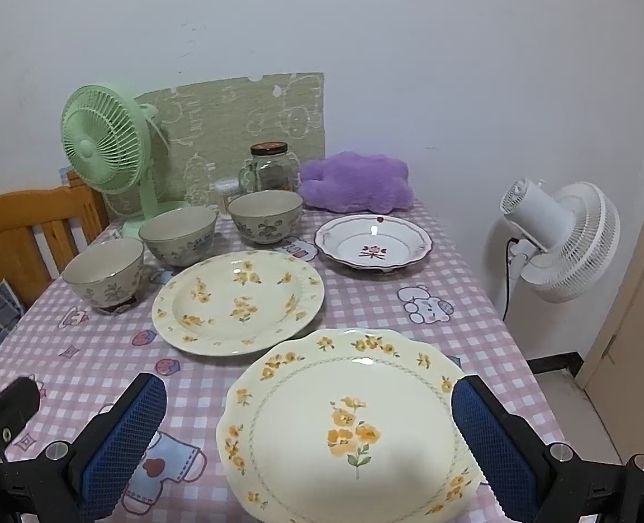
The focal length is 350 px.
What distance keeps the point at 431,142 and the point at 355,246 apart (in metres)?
0.351

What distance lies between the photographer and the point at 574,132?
683 millimetres

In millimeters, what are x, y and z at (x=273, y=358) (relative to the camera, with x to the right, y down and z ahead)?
(-44, 88, 303)

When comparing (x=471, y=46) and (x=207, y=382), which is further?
(x=471, y=46)

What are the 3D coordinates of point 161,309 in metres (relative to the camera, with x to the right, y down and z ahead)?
(-0.187, 0.054, 0.369)

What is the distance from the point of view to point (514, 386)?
294 millimetres

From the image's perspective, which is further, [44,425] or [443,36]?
[443,36]

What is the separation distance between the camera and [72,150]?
476 mm

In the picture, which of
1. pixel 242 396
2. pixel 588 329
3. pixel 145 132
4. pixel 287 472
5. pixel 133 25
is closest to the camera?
pixel 287 472

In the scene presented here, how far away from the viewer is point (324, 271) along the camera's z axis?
494 mm

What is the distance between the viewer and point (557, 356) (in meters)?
1.108

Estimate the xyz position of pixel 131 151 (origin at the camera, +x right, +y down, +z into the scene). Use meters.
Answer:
(-0.313, -0.187, 0.487)

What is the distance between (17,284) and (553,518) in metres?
1.300

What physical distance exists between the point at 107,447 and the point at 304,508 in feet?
0.609

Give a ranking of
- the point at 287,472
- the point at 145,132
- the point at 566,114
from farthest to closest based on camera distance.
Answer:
the point at 566,114 → the point at 145,132 → the point at 287,472

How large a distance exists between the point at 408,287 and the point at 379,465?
264mm

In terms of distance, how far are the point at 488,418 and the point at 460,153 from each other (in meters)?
0.755

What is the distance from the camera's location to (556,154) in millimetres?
716

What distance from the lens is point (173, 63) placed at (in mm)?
596

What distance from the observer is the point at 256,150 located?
0.607 meters

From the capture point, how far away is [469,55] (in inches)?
23.95

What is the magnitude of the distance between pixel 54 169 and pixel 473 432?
992 mm
